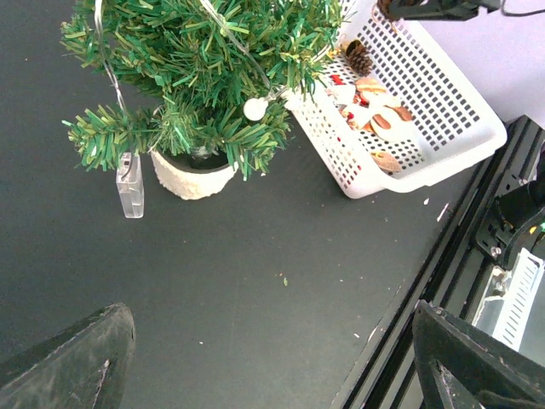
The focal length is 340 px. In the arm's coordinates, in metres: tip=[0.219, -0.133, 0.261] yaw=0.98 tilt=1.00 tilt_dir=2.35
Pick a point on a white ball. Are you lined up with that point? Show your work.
White ball: at (256, 106)
Going straight down, the gripper lands at: (193, 373)
Offset right in the image: about 0.006 m
Offset up in the image: about 0.158 m
Image right, in the arm's axes = (cos(yaw), sin(yaw)) = (cos(0.98), sin(0.98)) = (0.557, 0.830)
Image up, in the arm's axes = (-sin(yaw), cos(yaw)) = (-0.830, 0.557)
Move = offset right * image right + offset up * image up = 0.006 * (0.557, 0.830) + 0.158 * (-0.830, 0.557) = (-0.128, 0.093) m
New position = tip + move = (0.219, -0.133) + (-0.128, 0.093) = (0.091, -0.040) m
Distance to move = sqrt((-0.128)^2 + 0.093^2) = 0.158 m
Lined up (within 0.02 m)? 0.158 >= 0.02, so no
